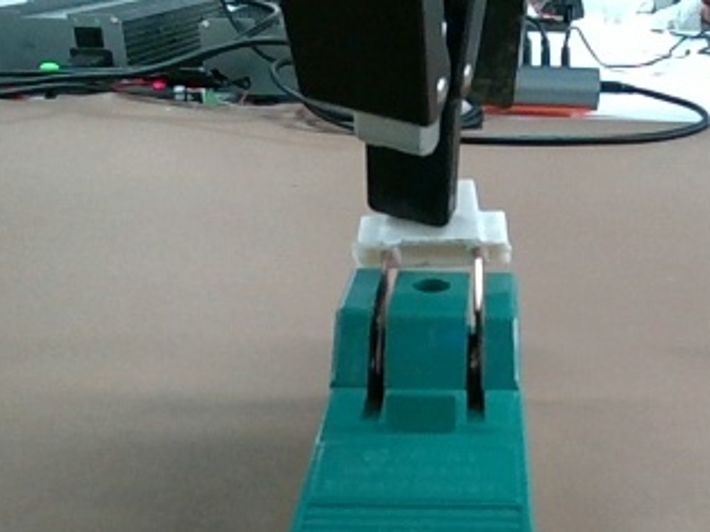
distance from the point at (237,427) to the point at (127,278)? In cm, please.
13 cm

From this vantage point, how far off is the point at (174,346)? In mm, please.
293 mm

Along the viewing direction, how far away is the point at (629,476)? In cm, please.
21 cm

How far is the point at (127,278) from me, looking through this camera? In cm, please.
35 cm

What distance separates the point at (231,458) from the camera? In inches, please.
9 in

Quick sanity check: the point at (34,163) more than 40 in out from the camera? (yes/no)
no

